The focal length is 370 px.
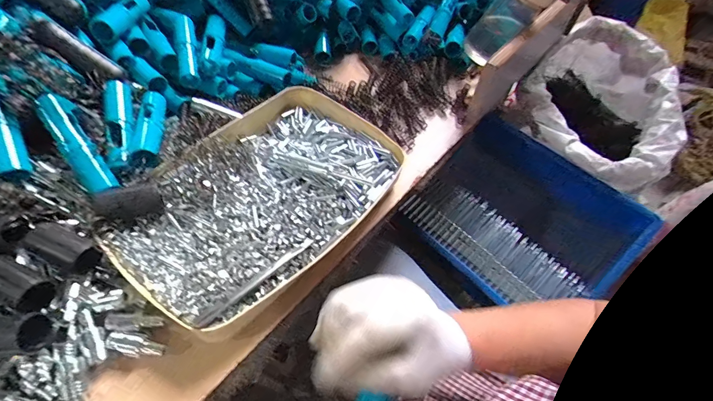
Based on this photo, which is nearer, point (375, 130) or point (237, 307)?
point (237, 307)

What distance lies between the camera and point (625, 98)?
0.895 metres

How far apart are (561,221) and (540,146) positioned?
151mm

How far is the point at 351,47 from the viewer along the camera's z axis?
26.99 inches

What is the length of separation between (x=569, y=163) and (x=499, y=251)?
8.37 inches

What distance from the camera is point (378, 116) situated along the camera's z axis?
0.590 m

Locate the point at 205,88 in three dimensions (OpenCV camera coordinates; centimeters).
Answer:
(-22.2, -16.4, 54.3)

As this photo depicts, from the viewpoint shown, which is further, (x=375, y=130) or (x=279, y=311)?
(x=375, y=130)

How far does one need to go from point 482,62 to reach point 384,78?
196 mm

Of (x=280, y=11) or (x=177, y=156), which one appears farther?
(x=280, y=11)

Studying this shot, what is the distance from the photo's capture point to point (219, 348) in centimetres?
37.4

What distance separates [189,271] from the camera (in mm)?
377

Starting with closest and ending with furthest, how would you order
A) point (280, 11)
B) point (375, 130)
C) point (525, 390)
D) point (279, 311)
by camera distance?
point (525, 390), point (279, 311), point (375, 130), point (280, 11)

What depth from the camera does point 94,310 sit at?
36.2 centimetres

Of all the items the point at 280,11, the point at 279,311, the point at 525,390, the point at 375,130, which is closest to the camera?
the point at 525,390

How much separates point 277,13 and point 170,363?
54.7cm

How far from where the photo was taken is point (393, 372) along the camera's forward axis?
0.821 ft

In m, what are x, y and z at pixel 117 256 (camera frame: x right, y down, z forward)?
(-0.244, 0.057, 0.376)

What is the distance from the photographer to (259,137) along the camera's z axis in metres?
0.540

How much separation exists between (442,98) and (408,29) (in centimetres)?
15.8

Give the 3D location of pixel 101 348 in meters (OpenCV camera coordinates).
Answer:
(-0.242, 0.140, 0.350)

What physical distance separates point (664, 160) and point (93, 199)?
2.896ft

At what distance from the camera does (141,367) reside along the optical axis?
0.357 m
